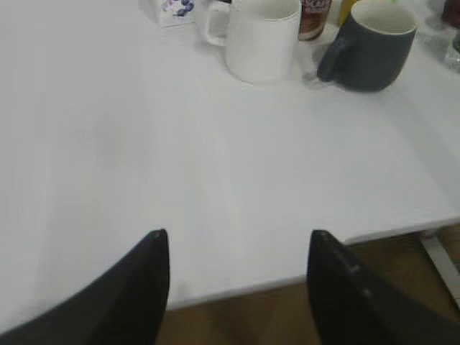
Operator: Before grasping the dark grey mug seen at (364,59), should you move the gripper right?
Robot: Yes.
Operator: What distance along the pointing axis separates the jaws from the dark grey mug seen at (364,59)? Tell me briefly.
Robot: Close to 328 mm.
